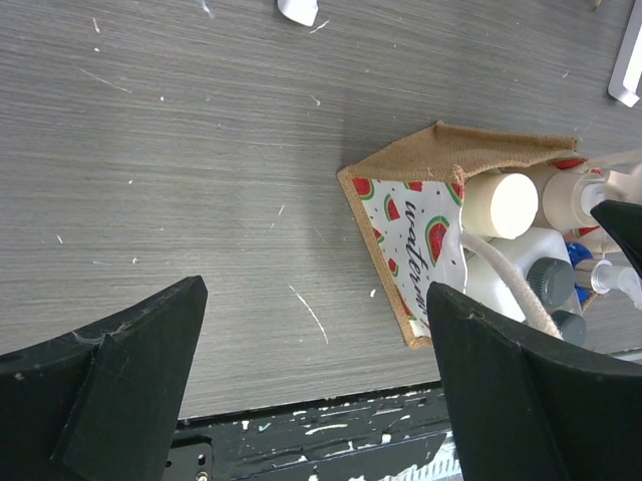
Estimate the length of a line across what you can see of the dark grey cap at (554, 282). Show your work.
Real size ≈ 3.6 cm
Edges: (534, 262), (569, 297)
Size in pixels = sqrt((569 - 534)^2 + (297 - 262)^2) = 49 px
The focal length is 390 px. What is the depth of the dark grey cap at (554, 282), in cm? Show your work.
Distance from the camera = focal length * real size / size in pixels = 390 * 3.6 / 49 = 28.7 cm
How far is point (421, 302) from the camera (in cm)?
35.7
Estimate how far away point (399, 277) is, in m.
0.39
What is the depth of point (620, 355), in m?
0.64
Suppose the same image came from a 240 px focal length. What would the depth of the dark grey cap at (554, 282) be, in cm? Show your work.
Distance from the camera = focal length * real size / size in pixels = 240 * 3.6 / 49 = 17.6 cm
